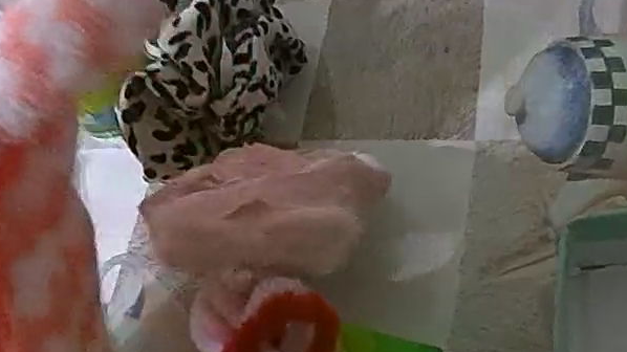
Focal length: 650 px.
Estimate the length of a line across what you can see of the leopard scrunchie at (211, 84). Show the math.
Real span ≈ 6.7 cm
Edges: (114, 114), (288, 22)
Span in pixels = √((288 - 114)² + (114 - 22)²) = 197 px
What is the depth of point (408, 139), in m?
0.202
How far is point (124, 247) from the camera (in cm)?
24.1
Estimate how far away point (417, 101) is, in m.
0.205
